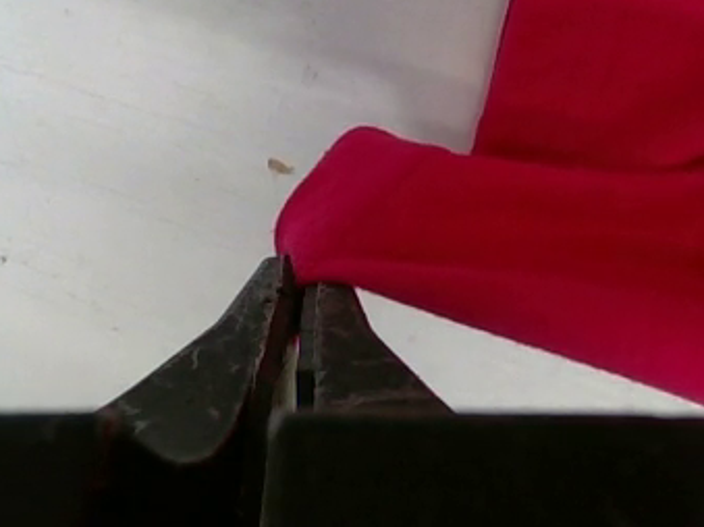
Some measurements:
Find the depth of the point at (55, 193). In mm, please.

245 mm

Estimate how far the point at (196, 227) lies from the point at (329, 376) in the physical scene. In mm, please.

150 mm

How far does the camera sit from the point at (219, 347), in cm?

10.2 cm

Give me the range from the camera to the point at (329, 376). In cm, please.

9.2 cm

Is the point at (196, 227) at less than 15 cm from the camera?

No

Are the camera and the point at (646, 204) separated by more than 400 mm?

No

